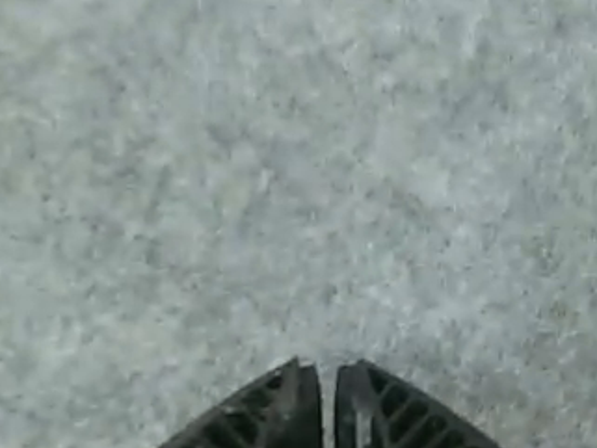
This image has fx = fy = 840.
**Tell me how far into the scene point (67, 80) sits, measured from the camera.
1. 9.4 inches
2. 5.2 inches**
2

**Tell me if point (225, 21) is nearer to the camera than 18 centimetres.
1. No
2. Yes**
2

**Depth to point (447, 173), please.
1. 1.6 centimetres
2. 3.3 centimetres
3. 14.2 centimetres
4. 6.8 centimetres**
3

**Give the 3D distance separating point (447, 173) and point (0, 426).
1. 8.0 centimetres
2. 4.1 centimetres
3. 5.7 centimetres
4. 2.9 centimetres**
1

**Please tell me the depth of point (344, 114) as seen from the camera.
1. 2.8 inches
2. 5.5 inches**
2

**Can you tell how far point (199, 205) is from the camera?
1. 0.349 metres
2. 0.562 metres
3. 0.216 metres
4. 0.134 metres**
4

